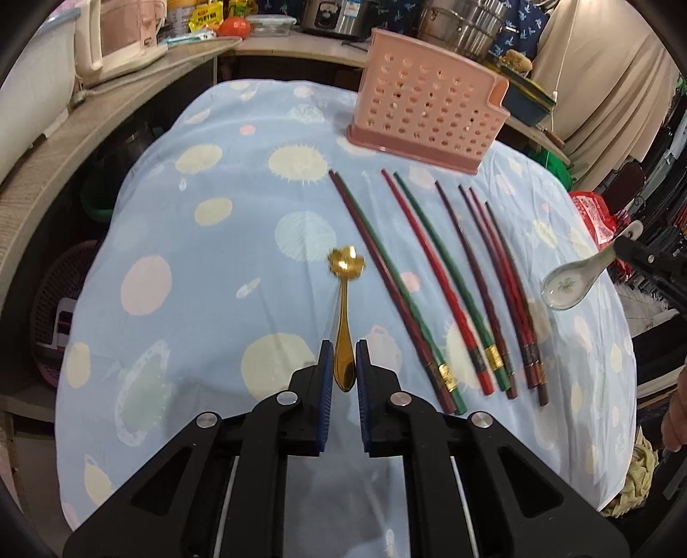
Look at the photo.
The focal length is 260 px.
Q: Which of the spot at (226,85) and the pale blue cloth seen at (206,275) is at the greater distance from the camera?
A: For the spot at (226,85) versus the pale blue cloth seen at (206,275), the deeper object is the spot at (226,85).
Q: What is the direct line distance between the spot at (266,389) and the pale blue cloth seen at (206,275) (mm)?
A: The direct distance between the spot at (266,389) and the pale blue cloth seen at (206,275) works out to 88 millimeters.
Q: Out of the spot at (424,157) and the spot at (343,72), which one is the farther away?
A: Looking at the spot at (424,157) and the spot at (343,72), the one further back is the spot at (343,72).
